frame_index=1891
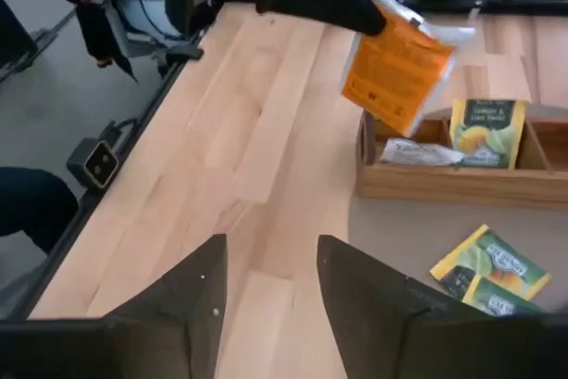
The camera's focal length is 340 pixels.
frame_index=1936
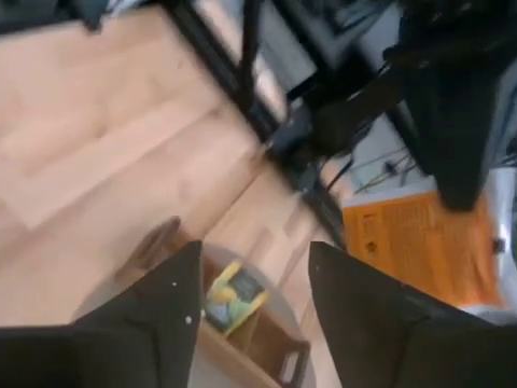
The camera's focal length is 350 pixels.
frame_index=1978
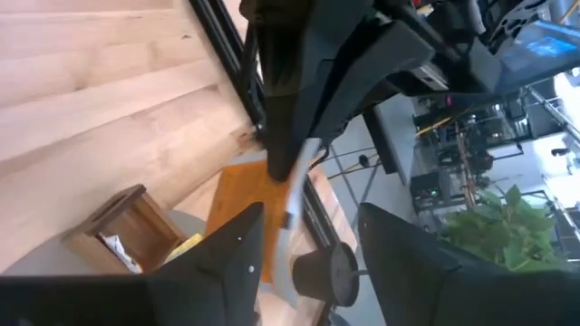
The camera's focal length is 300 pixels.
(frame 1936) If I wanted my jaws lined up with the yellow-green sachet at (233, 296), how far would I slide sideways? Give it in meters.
0.004 left
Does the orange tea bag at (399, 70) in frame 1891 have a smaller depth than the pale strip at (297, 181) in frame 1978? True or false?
false
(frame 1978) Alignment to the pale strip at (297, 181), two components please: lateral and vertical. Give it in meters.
0.006 left, then 0.007 up
